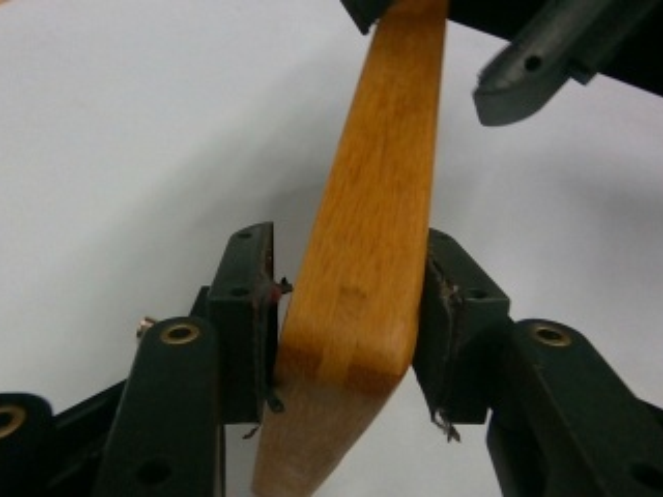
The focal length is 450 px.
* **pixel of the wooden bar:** <380, 187>
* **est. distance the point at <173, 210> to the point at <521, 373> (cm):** 19.6
